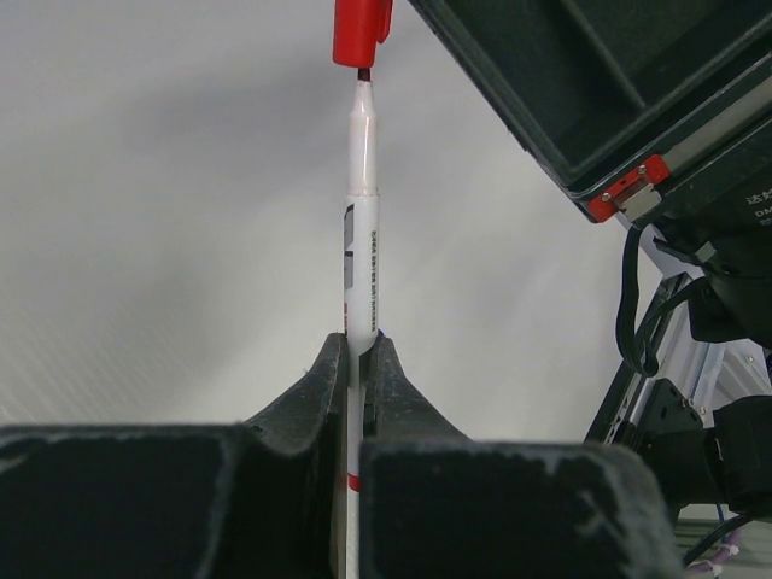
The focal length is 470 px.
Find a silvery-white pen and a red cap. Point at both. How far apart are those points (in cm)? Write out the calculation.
Silvery-white pen: pixel (360, 222), depth: about 12.4 cm
Red cap: pixel (363, 21), depth: about 11.3 cm
Difference in the image plane: about 4.7 cm
Depth difference = 12.4 - 11.3 = 1.1 cm
Total distance = sqrt(difference in the image plane^2 + depth difference^2) = sqrt(4.7^2 + 1.1^2) = 4.8 cm
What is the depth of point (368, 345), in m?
0.130
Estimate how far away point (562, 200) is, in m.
0.550
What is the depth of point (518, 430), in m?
0.393
